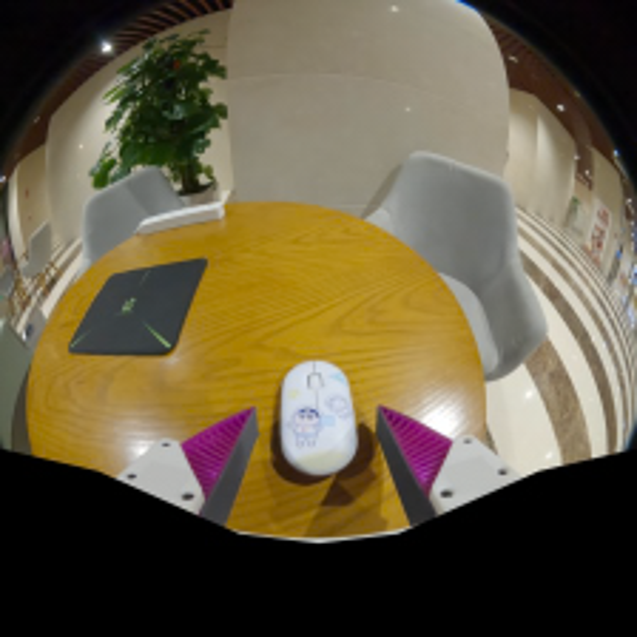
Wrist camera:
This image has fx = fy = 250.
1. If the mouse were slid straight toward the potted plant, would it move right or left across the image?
left
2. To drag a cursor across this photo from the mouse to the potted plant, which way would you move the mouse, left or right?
left
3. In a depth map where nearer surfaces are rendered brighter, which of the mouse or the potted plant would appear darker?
the potted plant
